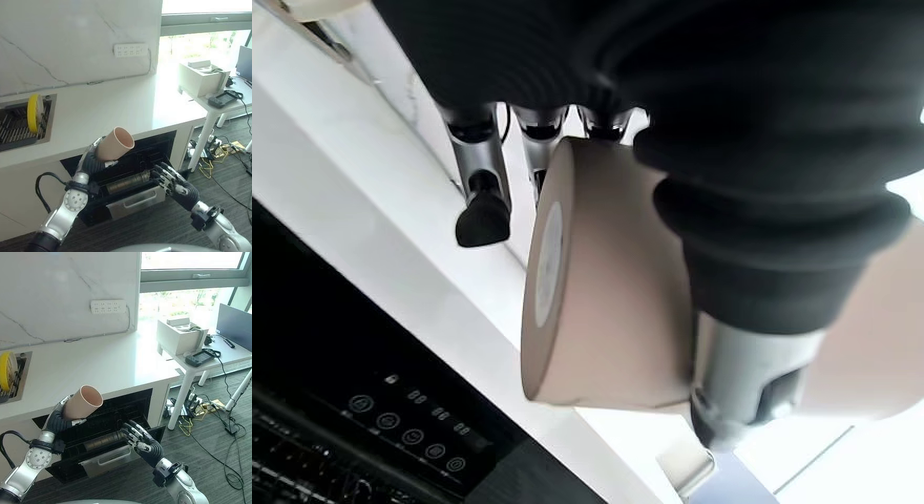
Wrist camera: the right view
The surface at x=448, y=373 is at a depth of 25.3 centimeters.
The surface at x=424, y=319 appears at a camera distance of 20.7 centimeters.
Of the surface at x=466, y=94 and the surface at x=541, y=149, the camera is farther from the surface at x=541, y=149.
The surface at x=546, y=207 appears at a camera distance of 11.7 centimeters.
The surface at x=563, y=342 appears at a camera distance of 8.5 centimeters.
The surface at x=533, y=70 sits 6.7 centimeters from the camera.
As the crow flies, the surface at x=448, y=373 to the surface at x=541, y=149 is 20.0 centimeters.
